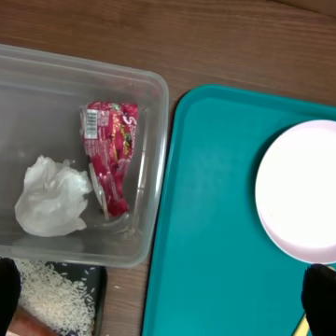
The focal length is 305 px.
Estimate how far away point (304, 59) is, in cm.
42.0
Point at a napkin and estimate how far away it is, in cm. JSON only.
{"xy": [54, 197], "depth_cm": 31.5}
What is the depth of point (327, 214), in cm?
41.4
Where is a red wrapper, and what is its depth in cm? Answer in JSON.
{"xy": [113, 154], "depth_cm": 36.2}
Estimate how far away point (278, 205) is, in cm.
40.5
